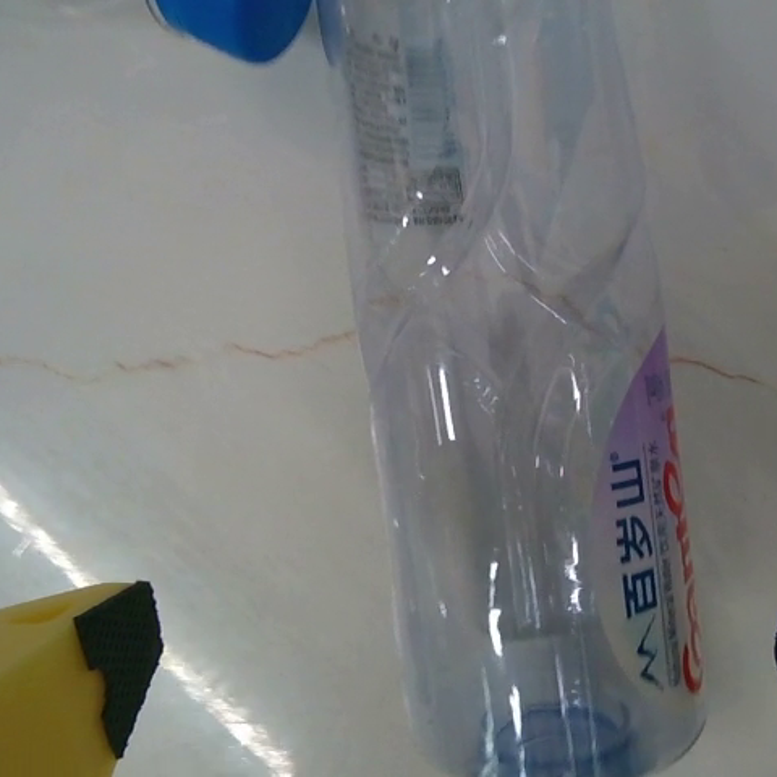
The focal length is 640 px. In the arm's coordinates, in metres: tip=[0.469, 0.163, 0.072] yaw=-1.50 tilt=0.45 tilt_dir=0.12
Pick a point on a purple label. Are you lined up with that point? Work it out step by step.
Purple label: at (643, 546)
Spot straight below the gripper: (471, 529)
Error right in the picture ≈ 0.027 m
Error up in the picture ≈ 0.009 m (measured in the arm's xy plane; from this camera angle, the point appears below the landing spot)
Picture right, in the arm's axes = (cos(yaw), sin(yaw)) = (cos(-1.50), sin(-1.50)) = (0.071, -0.997)
Picture up, in the arm's axes = (-sin(yaw), cos(yaw)) = (0.997, 0.071)
Move = error right × picture right + error up × picture up = 0.027 × (0.071, -0.997) + 0.009 × (0.997, 0.071) = (0.011, -0.026) m
Target = tip + move = (0.469, 0.163) + (0.011, -0.026) = (0.480, 0.137) m
Distance to move = √(0.011² + (-0.026)²) = 0.028 m
Lined up (within 0.02 m)? 0.028 ≥ 0.02, so no
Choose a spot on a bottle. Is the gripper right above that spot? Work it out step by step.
Bottle: at (505, 282)
Spot straight below the gripper: (471, 529)
Error right in the picture ≈ 0.008 m
Error up in the picture ≈ 0.057 m
Picture right, in the arm's axes = (cos(yaw), sin(yaw)) = (cos(-1.50), sin(-1.50)) = (0.071, -0.997)
Picture up, in the arm's axes = (-sin(yaw), cos(yaw)) = (0.997, 0.071)
Move = error right × picture right + error up × picture up = 0.008 × (0.071, -0.997) + 0.057 × (0.997, 0.071) = (0.057, -0.004) m
Target = tip + move = (0.469, 0.163) + (0.057, -0.004) = (0.526, 0.159) m
Distance to move = √(0.057² + (-0.004)²) = 0.057 m
Lined up (within 0.02 m)? 0.057 ≥ 0.02, so no
